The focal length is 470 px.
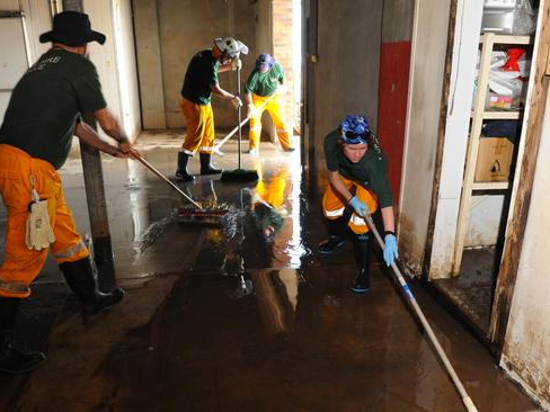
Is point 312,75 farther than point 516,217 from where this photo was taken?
Yes

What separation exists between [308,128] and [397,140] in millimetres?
2778

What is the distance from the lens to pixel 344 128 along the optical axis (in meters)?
2.92

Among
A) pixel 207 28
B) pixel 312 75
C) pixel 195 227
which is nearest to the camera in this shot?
pixel 195 227

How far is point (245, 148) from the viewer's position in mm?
8511

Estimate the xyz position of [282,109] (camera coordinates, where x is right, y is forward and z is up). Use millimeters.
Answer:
(114, 7612, 1543)

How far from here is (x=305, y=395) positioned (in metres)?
2.26

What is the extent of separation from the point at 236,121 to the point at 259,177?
210 inches

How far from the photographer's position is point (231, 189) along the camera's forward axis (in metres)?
5.87

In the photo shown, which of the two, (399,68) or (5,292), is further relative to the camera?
(399,68)

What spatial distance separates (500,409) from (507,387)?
0.17 metres

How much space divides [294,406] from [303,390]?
12cm

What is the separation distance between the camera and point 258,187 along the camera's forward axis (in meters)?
5.95

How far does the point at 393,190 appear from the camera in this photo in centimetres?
373

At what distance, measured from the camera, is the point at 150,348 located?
2629 mm

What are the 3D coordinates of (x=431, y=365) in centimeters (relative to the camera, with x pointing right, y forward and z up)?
(81, 248, -82)

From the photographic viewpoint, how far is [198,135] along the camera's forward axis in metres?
6.17

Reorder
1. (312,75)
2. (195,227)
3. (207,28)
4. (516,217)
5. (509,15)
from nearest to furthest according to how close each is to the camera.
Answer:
(516,217), (509,15), (195,227), (312,75), (207,28)

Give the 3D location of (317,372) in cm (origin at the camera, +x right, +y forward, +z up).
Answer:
(21, 243, -85)

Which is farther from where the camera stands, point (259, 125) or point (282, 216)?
point (259, 125)

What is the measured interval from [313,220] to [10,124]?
2.92 metres

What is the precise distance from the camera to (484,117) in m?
3.12

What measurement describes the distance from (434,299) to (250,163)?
4529 millimetres
